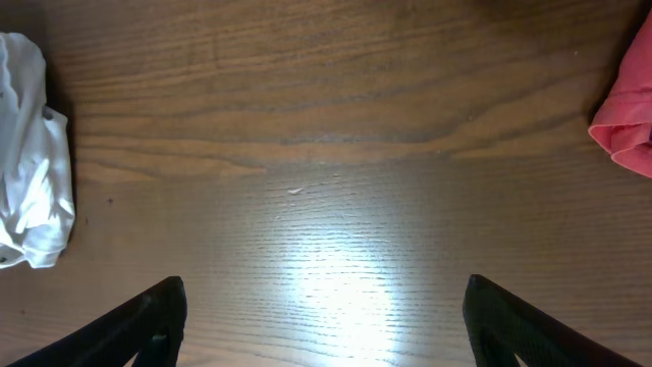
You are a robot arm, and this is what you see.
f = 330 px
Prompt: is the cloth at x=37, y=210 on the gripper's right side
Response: no

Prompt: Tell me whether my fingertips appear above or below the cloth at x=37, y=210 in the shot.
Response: below

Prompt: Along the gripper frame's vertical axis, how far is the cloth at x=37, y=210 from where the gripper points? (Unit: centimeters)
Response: down by 7.5

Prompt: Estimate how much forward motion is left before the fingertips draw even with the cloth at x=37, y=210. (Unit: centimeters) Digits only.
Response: 18.5

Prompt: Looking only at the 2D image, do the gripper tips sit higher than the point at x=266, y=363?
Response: yes

